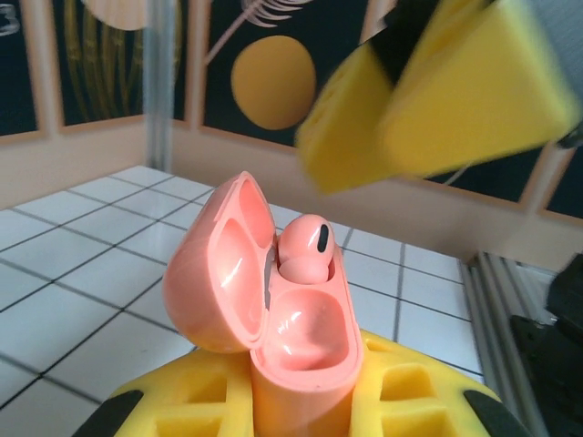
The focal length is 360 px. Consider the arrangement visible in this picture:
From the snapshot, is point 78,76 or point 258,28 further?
point 258,28

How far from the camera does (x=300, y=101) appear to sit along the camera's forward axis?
71.9 centimetres

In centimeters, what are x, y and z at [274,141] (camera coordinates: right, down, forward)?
(-3.2, -16.7, 76.3)

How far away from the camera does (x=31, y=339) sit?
0.35m

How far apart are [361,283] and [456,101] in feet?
1.55

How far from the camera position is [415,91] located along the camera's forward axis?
82mm

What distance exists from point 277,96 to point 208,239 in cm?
71.1

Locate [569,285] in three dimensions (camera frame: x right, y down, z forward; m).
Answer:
(0.286, 0.066, 0.364)

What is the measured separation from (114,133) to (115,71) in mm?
118

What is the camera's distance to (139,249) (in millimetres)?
515

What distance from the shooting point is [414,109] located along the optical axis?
0.08 m

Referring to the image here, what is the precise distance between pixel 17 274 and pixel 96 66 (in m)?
0.40

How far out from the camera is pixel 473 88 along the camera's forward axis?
0.255 ft

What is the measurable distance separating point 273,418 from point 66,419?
306mm

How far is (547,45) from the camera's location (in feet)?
0.25

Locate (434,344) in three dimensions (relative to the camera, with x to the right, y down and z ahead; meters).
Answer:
(0.176, 0.151, 0.436)

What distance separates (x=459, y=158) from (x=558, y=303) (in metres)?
0.39

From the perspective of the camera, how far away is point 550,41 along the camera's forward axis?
0.07 m

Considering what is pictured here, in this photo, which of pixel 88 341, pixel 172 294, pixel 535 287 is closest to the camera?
pixel 172 294

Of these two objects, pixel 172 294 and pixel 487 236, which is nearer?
pixel 172 294

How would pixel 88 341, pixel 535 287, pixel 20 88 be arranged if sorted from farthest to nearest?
pixel 535 287
pixel 20 88
pixel 88 341

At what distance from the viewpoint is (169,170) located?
865 millimetres

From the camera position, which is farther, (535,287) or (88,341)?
(535,287)
